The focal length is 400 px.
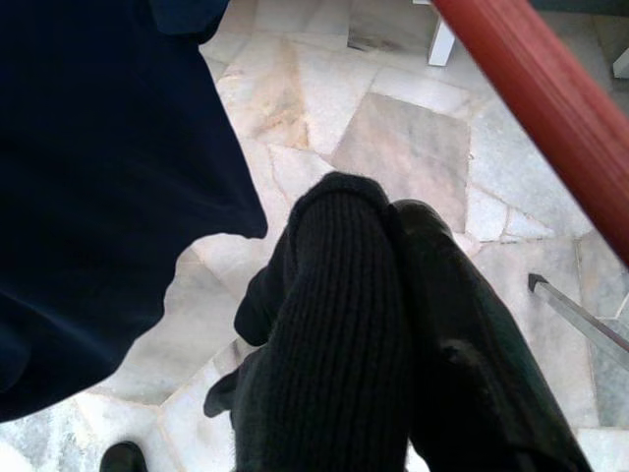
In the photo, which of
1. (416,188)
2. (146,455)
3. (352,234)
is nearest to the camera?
(352,234)

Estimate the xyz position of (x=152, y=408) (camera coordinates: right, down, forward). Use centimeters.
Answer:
(-27.2, 29.4, 65.7)

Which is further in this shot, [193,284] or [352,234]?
[193,284]

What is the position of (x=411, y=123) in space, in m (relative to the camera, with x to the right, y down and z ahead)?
(0.199, -0.226, 0.835)

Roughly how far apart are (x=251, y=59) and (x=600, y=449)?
0.996 metres

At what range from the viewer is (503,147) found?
81.2 centimetres

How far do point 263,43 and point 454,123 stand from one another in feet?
1.545

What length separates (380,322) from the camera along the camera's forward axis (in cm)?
5.6

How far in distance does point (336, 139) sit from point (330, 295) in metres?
0.796

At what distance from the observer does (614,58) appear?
2.852ft

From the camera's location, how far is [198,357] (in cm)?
68.2

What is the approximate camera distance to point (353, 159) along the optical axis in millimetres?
811

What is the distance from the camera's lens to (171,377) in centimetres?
67.2

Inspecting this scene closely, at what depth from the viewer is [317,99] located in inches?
33.98

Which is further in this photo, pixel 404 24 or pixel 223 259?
pixel 404 24

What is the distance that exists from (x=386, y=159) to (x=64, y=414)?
73.6 cm

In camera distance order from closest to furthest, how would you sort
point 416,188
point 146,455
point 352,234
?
point 352,234 → point 146,455 → point 416,188

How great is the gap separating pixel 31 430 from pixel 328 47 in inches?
36.81

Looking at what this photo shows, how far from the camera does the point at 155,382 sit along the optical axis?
671 mm

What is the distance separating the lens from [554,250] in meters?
0.743

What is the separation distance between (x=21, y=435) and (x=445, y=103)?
991 mm

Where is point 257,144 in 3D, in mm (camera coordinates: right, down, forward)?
(-121, -182, 829)

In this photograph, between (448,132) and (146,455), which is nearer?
(146,455)
